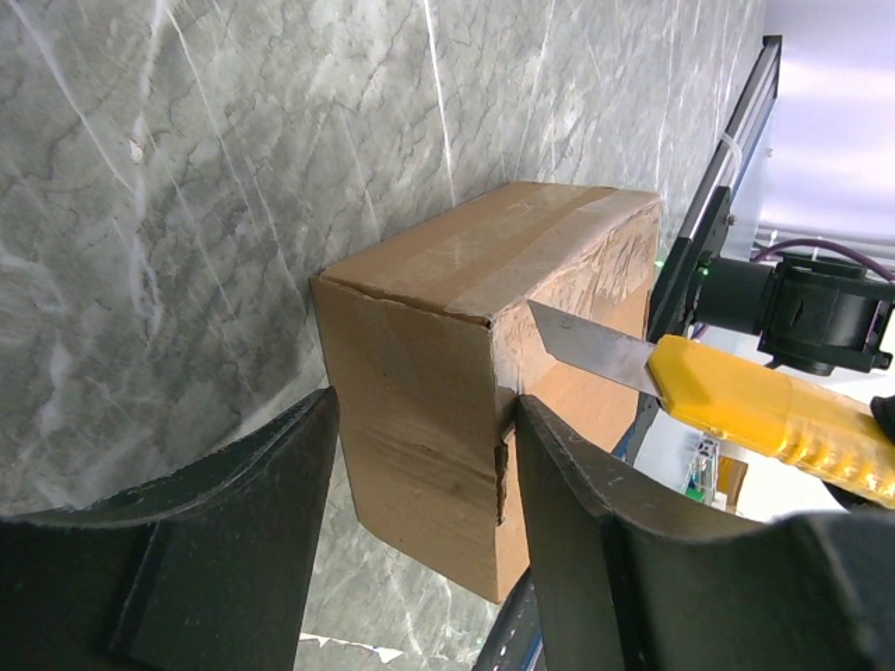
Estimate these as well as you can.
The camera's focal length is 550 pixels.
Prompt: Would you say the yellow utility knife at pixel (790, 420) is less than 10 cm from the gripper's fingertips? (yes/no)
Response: Yes.

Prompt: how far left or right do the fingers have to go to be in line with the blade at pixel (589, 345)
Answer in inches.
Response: Right 1.5 in.

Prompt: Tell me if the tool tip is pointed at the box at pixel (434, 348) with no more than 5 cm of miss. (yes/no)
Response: Yes.

